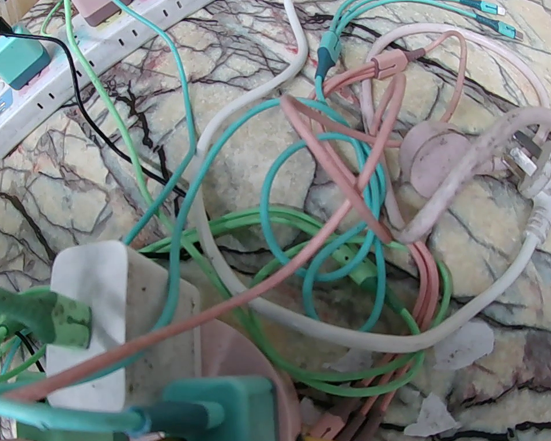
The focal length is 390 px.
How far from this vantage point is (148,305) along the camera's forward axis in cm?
10.8

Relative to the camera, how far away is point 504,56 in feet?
0.667

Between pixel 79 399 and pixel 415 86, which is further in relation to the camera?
pixel 415 86

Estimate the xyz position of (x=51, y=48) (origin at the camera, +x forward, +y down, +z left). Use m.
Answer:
(0.264, -0.150, 0.188)

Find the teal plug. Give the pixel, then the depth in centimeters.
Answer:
(225, 440), 8.6 centimeters

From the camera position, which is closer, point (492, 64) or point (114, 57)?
point (492, 64)

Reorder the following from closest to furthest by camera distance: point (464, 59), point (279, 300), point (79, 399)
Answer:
point (79, 399), point (279, 300), point (464, 59)

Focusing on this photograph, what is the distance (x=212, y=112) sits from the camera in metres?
0.232

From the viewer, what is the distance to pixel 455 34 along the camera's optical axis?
8.30 inches

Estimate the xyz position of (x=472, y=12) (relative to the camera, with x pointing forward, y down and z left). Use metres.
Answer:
(0.228, -0.156, -0.152)

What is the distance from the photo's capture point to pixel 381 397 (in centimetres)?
15.0

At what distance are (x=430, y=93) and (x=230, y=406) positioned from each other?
7.79 inches

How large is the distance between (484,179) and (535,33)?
0.154m

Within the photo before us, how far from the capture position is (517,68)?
200mm

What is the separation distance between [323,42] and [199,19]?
0.126 m

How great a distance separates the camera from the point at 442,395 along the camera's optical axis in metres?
0.146

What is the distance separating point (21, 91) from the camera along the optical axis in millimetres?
253

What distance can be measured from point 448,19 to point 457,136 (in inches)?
5.49
